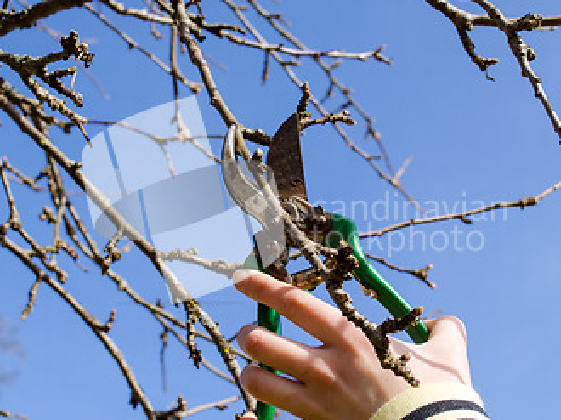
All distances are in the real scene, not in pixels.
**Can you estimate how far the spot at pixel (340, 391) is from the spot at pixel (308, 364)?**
2.4 cm

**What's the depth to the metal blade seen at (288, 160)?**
64.6 cm

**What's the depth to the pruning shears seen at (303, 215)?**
64.1 cm

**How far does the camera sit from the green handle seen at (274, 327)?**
64.1 cm

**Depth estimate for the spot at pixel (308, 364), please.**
59.3 cm

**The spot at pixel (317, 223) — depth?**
64.1 cm

